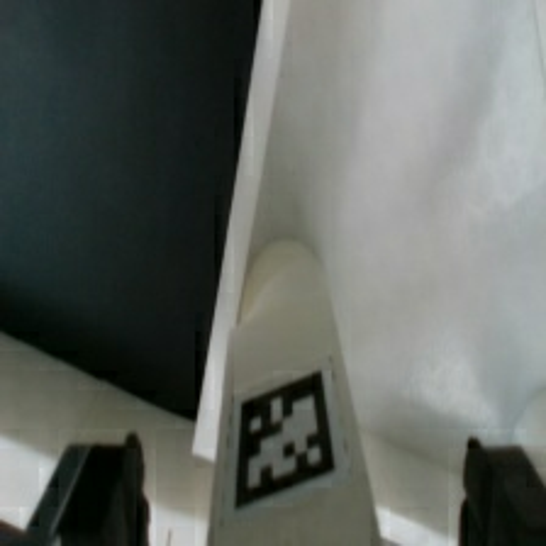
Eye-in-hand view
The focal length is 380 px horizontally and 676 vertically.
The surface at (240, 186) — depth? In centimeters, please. Somewhere near 10.8 centimeters.
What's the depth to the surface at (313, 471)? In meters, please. Estimated at 0.074 meters.
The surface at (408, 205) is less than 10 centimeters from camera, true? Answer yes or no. No
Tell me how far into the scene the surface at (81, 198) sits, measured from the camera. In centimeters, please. The depth is 13.9 centimeters.
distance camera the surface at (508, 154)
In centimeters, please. That's 13.5 centimeters.
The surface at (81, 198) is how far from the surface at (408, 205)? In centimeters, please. Roughly 11.7 centimeters.
